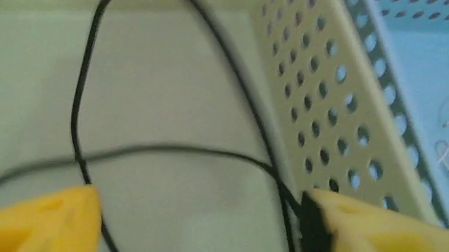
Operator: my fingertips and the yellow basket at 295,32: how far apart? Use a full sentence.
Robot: The distance separating the yellow basket at 295,32 from the fingertips is 14.3 centimeters.
